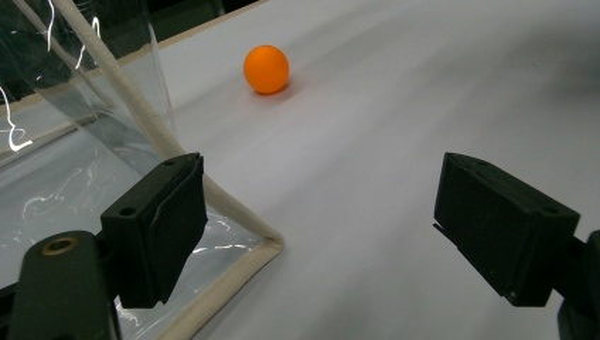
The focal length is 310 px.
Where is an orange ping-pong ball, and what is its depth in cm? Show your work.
Pixel: (265, 63)
Edges: (266, 46), (266, 94)
Size in the image = 94 - 46 = 48 px
Actual size: about 4.0 cm
Depth = focal length * actual size / size in the image = 310 * 4.0 / 48 = 25.8 cm
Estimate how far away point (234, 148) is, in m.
0.230
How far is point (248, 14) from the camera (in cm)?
45.3
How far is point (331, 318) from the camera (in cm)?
13.4
